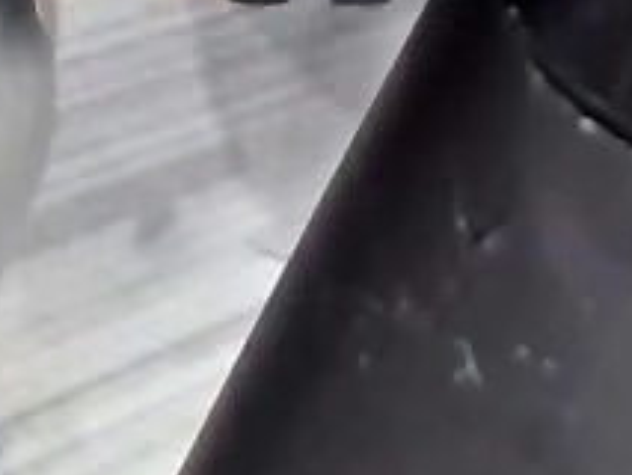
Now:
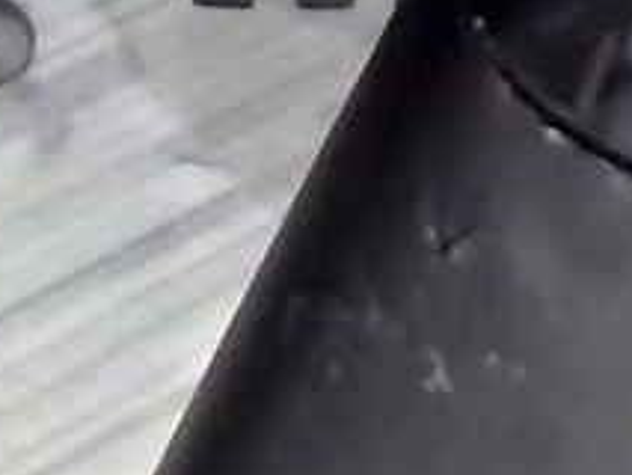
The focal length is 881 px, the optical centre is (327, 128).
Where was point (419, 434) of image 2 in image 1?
moved
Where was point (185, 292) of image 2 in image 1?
hidden
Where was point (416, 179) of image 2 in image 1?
on the gripper
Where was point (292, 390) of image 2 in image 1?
on the gripper
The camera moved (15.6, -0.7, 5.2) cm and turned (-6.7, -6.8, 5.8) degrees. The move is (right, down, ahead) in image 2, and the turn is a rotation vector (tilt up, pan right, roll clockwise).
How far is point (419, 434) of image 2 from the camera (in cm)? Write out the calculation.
Same point in image 1: it moved, so can't triangulate
Depth by eye ~ 7.0 cm
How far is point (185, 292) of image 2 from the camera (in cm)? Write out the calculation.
Same point in image 1: hidden, so can't triangulate
Depth by eye ~ 70.2 cm
